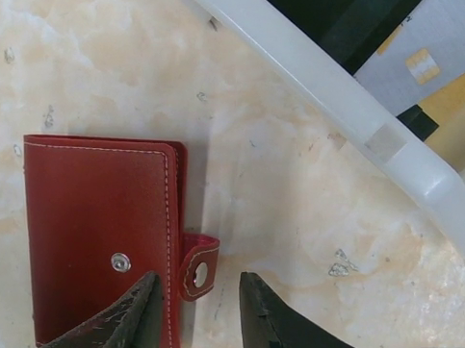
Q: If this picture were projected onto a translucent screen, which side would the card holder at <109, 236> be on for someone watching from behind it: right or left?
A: right
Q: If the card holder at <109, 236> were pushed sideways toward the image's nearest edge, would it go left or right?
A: left
